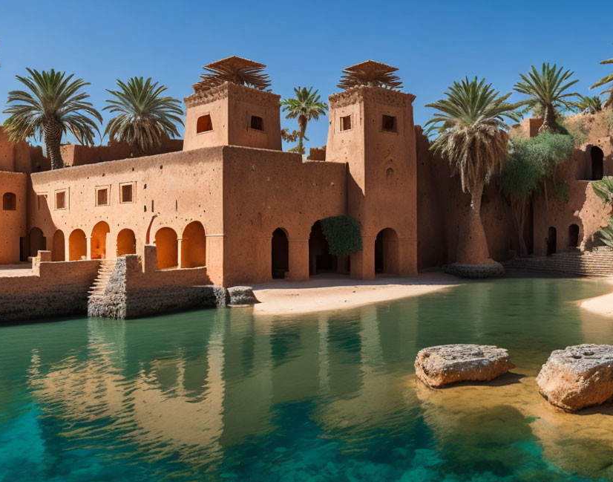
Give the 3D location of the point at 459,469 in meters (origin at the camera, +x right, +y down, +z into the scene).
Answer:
(1.86, 2.77, 6.10)

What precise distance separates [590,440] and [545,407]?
1.23m

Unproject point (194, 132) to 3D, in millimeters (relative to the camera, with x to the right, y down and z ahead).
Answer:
(-5839, -5666, 26769)

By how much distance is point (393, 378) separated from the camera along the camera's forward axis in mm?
9998

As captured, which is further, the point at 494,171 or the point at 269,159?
the point at 494,171

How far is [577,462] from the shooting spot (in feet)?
20.0

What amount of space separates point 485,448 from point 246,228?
56.5 feet

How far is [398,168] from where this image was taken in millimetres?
26755

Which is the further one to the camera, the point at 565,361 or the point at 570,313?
the point at 570,313

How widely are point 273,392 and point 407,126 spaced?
68.2 ft

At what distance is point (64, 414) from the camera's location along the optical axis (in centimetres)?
852

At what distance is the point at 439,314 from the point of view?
17.0 metres

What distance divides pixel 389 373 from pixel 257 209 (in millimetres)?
13937

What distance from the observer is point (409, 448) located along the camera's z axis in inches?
265

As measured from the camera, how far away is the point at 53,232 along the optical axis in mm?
29450

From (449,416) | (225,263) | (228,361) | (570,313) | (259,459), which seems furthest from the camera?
(225,263)

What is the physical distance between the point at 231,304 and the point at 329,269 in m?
11.0

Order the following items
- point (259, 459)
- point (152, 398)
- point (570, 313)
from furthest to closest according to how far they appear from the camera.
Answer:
point (570, 313) > point (152, 398) > point (259, 459)

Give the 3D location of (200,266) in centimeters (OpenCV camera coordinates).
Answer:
(-469, 115, 2261)

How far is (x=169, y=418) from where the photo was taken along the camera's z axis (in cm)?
817

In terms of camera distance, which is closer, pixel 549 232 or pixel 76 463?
pixel 76 463

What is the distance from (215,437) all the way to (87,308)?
13889mm

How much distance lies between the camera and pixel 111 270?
66.1 ft
